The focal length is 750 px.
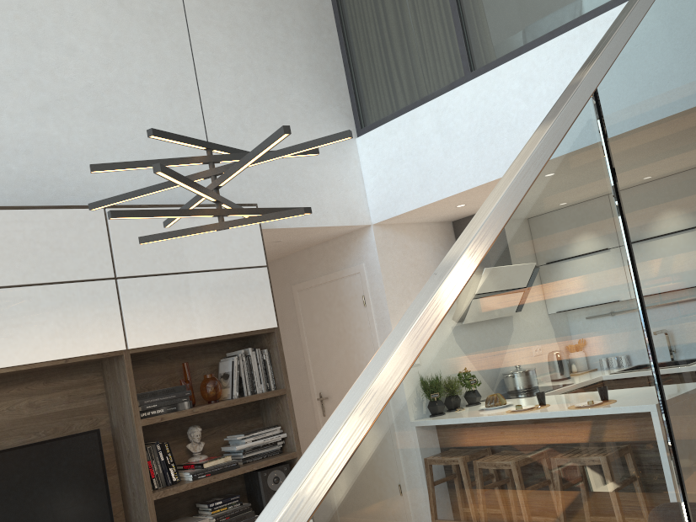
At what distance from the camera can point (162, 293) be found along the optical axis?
4.19 m

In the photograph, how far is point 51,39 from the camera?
4.46m

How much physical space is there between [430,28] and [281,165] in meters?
1.44

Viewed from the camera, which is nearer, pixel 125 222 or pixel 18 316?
pixel 18 316

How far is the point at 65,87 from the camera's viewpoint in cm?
445

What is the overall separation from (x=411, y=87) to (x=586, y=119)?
4701 mm

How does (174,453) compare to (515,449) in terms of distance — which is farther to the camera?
(174,453)

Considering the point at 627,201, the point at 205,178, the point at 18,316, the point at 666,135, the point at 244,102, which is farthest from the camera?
the point at 244,102

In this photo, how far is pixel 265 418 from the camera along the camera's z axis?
15.7ft

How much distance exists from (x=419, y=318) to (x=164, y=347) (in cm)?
366

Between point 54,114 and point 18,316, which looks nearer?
point 18,316

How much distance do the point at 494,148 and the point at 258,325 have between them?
1.93 meters

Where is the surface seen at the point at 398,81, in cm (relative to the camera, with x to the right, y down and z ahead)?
(38, -134, 562)

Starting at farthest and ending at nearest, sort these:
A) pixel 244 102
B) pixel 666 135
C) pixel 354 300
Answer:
pixel 354 300 → pixel 244 102 → pixel 666 135

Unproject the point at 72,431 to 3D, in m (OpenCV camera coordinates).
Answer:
(-1.49, 0.92, 4.03)

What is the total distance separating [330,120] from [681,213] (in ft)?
16.0

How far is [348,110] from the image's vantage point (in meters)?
5.95

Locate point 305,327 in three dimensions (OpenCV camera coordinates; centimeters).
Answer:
(-37, 59, 656)

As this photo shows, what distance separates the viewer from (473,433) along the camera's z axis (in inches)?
27.5

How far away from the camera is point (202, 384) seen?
4.39m

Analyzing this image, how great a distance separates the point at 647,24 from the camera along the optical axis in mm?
1135

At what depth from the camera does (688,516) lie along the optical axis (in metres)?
0.93

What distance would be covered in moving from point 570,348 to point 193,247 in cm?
374
